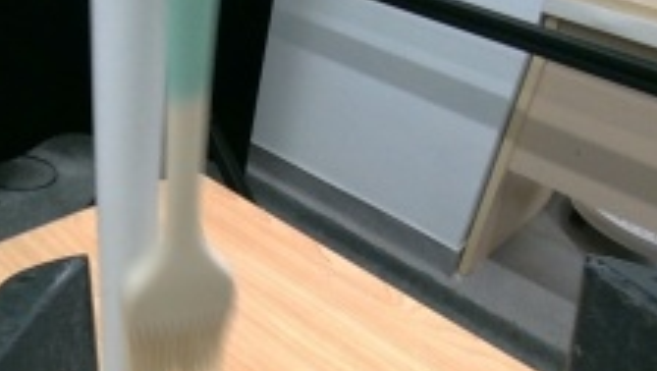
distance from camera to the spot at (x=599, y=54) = 1.07 m
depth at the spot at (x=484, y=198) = 1.65 m
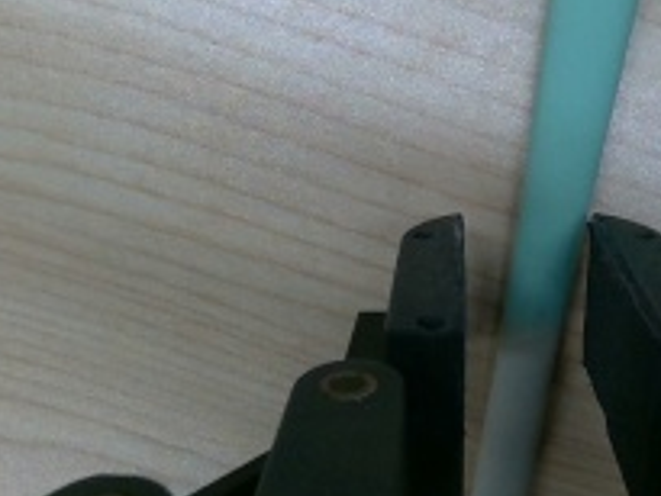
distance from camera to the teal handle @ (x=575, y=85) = 0.10 m
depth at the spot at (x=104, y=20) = 0.12 m
